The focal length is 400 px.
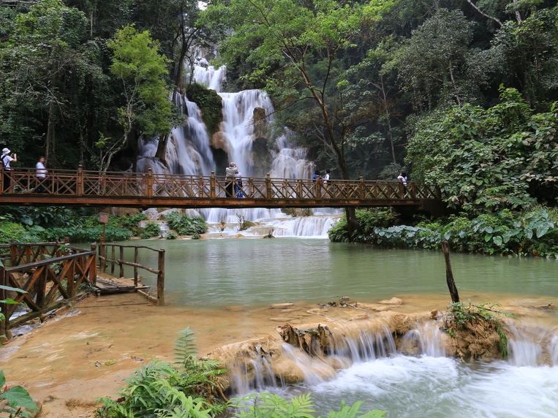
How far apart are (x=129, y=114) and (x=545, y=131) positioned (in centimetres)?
1956

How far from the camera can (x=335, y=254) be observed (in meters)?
15.1

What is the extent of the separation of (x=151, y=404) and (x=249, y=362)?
1663mm

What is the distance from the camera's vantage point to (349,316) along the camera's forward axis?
241 inches

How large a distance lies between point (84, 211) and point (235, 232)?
9026 millimetres

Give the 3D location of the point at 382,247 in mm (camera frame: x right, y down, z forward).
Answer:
(4409, 1641, 17385)

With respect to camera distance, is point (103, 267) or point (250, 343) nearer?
point (250, 343)

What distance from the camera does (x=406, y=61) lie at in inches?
878

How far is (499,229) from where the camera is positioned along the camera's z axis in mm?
13645

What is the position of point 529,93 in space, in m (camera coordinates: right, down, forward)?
(11.84, -5.46, 19.20)

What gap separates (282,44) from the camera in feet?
59.9

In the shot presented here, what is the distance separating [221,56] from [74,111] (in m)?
9.74

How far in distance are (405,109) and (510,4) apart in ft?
35.9

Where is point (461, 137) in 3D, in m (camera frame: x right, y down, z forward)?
(7.53, -3.00, 16.79)

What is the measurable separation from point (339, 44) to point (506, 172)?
29.4 ft

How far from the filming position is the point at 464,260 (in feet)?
41.3

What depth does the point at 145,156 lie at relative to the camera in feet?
96.3

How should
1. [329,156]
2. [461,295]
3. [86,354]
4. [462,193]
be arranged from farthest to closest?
[329,156], [462,193], [461,295], [86,354]

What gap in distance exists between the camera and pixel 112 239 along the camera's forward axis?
2146cm

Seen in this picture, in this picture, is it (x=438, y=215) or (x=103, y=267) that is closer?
(x=103, y=267)

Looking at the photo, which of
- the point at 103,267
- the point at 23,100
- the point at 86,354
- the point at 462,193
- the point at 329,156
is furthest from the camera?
the point at 329,156

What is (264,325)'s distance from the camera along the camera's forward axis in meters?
5.69
